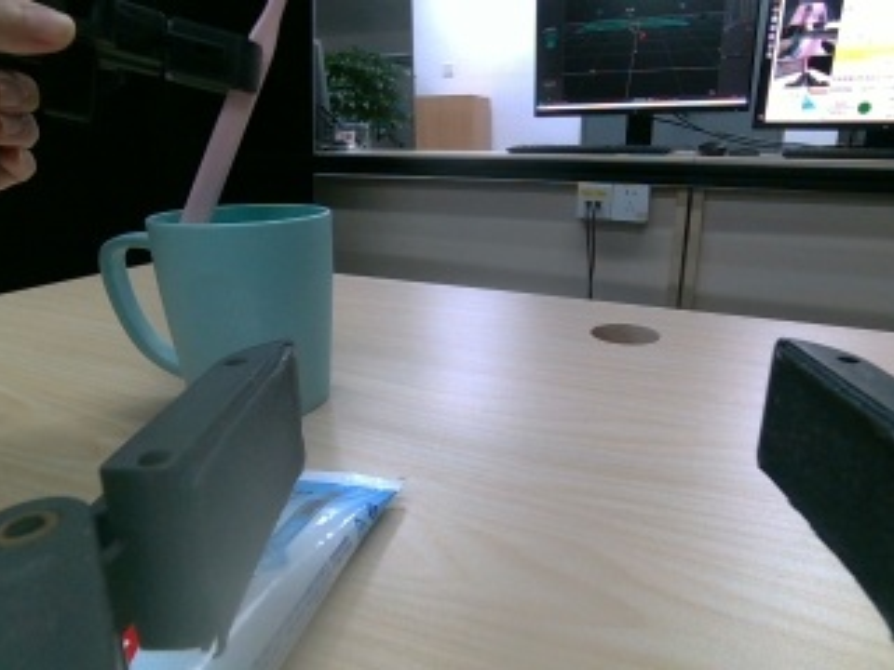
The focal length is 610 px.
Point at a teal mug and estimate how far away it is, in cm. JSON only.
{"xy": [244, 263], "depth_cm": 26.8}
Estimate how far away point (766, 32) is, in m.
1.49
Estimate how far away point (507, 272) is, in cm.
160.7
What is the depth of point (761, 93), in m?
1.54
